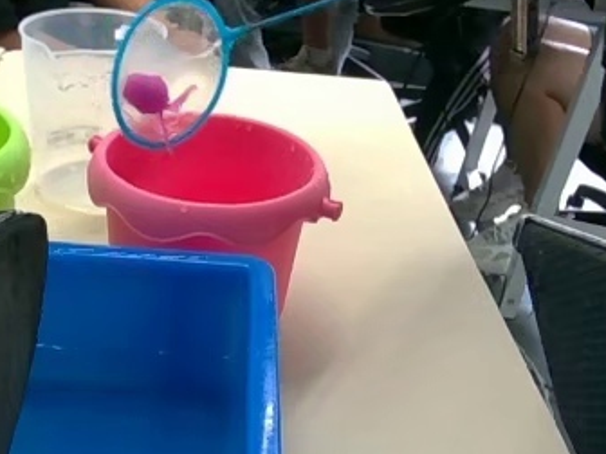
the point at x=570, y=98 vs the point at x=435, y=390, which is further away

The point at x=570, y=98.

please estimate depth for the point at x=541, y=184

About 54.8in.

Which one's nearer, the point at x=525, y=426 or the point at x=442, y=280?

The point at x=525, y=426.

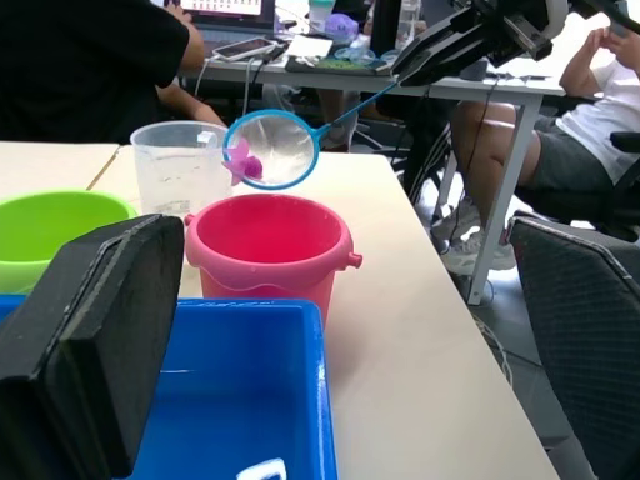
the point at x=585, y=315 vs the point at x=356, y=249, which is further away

The point at x=356, y=249.

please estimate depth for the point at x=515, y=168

About 51.1in.

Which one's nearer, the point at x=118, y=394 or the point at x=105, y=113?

The point at x=118, y=394.

